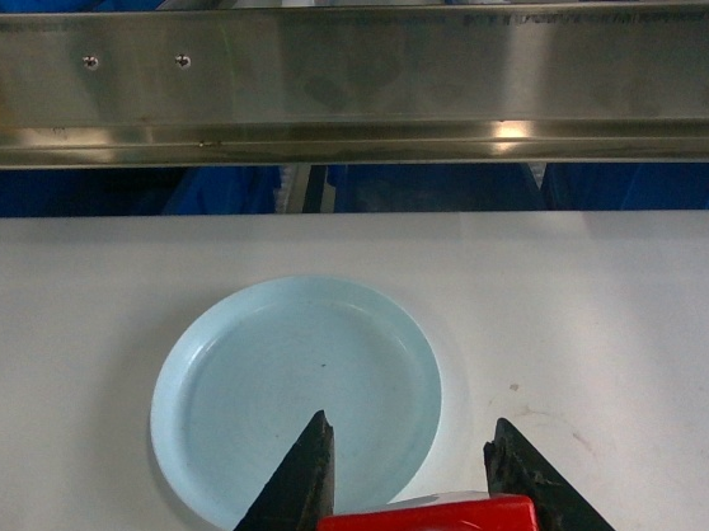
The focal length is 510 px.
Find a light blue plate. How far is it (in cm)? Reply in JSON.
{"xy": [291, 348], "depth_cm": 36.2}
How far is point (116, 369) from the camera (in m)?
0.359
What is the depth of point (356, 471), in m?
0.307
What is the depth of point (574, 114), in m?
0.341
